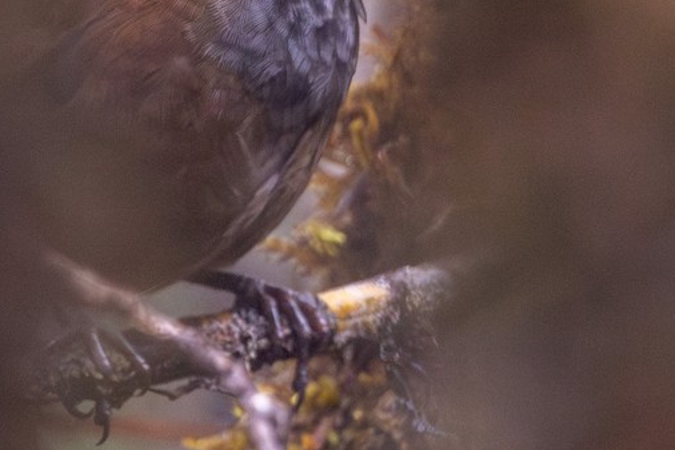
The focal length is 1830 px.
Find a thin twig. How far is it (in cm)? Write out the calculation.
Location: (270, 345)
Edge pixels: (36, 393), (494, 278)
Size in the image = sqrt((494 - 36)**2 + (393 - 278)**2) = 472 px
Real size ~ 8.3 cm
Distance = focal length * real size / size in the image = 1830 * 8.3 / 472 = 32.2 cm
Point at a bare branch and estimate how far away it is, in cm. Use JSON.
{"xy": [220, 373], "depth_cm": 25.7}
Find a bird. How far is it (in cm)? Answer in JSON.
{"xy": [195, 28], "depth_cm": 32.7}
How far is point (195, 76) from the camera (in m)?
0.320
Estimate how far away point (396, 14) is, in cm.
34.7
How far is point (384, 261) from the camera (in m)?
0.330
